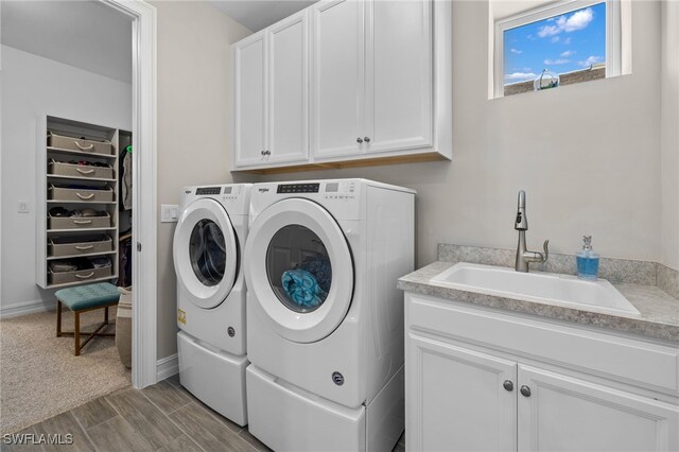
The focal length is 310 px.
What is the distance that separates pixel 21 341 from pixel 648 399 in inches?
151

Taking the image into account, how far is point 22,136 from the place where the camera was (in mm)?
3061

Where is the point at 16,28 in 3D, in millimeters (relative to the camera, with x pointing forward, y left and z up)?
(2648, 2787, 1707)

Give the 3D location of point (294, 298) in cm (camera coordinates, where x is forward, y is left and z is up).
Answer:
(145, 21, -34)

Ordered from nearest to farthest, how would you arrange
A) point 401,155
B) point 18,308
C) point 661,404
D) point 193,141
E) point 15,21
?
point 661,404
point 401,155
point 193,141
point 15,21
point 18,308

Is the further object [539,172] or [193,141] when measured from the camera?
[193,141]

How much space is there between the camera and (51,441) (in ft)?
4.67

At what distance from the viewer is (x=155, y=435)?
1489 millimetres

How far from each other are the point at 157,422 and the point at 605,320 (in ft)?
6.47

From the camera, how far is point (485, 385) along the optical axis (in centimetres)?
107

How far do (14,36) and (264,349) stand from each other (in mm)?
3711

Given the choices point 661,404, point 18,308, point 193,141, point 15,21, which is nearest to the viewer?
point 661,404

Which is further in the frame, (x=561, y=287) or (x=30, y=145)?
(x=30, y=145)

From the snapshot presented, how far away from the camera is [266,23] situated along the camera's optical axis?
8.00 feet

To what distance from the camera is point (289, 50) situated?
1.99m

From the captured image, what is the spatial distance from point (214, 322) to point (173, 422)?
531mm

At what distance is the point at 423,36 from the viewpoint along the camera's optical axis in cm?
152

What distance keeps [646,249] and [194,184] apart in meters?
2.52

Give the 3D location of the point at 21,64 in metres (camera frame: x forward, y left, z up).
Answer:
(3.04, 3.15, 1.60)

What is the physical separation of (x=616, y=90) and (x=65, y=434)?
3.00 metres

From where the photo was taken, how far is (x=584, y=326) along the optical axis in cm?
91

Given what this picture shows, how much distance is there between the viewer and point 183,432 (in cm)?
152
